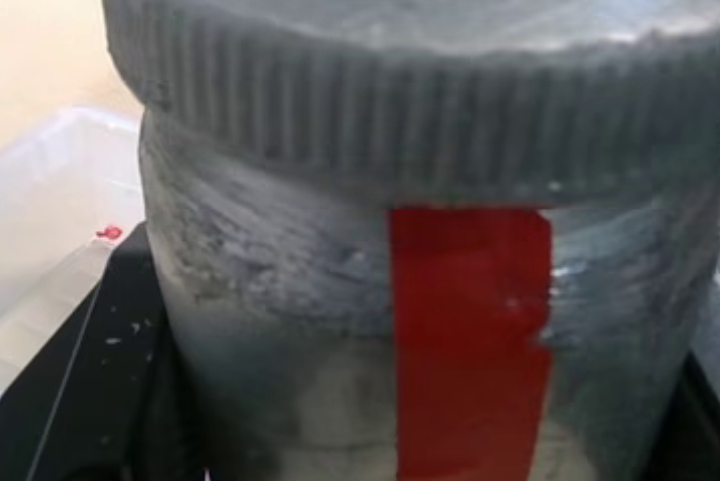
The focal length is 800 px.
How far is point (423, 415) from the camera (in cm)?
5.7
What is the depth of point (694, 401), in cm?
6.2
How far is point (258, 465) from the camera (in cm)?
6.6
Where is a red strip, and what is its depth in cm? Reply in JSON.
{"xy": [469, 399], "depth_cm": 5.6}
